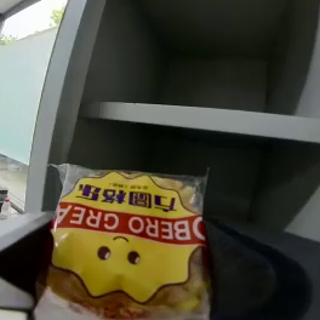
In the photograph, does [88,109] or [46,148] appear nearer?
[46,148]

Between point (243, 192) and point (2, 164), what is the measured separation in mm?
2001

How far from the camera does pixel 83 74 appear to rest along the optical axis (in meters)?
0.17

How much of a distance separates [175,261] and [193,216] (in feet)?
0.08

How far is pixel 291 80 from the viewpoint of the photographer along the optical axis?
26.0 cm

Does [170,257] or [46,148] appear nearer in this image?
[170,257]

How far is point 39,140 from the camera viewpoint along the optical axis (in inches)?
6.34

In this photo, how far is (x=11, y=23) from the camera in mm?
1409

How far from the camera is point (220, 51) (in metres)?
0.44

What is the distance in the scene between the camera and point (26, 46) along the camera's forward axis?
1.26 meters

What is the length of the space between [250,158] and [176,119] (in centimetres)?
37.0

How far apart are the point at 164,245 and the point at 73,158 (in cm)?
16.3

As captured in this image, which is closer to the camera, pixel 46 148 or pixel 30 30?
pixel 46 148

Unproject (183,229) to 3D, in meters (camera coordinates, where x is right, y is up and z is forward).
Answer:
(0.012, -0.033, 0.087)

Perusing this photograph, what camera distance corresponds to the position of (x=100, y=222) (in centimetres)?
8.0

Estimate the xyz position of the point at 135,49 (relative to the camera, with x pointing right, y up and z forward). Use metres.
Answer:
(-0.043, 0.214, 0.312)

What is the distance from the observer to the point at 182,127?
0.18 metres
